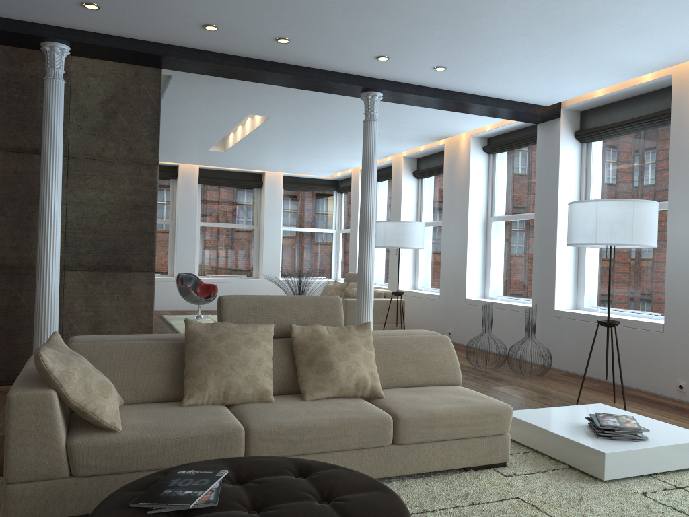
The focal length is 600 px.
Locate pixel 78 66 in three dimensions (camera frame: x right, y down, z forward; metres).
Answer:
(-2.37, -1.71, 5.31)

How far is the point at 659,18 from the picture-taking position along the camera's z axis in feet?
14.2

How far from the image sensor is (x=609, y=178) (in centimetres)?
666

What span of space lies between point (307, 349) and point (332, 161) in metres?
8.09

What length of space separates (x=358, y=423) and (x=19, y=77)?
14.1ft

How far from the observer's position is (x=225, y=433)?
2780mm

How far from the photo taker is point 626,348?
19.5ft

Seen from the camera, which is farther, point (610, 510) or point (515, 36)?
point (515, 36)

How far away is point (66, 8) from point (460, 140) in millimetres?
5725

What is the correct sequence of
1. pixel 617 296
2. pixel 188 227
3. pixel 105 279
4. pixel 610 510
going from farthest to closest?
pixel 188 227
pixel 617 296
pixel 105 279
pixel 610 510

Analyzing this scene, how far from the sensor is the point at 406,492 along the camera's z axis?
9.83 ft

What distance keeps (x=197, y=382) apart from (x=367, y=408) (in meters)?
0.91

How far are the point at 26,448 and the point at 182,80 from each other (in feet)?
15.2

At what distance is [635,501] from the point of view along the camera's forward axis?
298 cm

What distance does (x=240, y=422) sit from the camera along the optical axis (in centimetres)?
294

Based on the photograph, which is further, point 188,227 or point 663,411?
point 188,227

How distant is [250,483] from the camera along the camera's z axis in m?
2.18

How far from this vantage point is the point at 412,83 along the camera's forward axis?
20.1 ft

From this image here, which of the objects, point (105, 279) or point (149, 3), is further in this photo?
point (105, 279)

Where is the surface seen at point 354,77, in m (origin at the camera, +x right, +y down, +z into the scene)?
(0.10, -1.78, 5.88)

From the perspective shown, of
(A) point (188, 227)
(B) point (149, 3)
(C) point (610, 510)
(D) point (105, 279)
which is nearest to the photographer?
(C) point (610, 510)

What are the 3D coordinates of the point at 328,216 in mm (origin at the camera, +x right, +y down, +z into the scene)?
(-368, -980, 13906)

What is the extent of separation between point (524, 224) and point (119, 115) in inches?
203
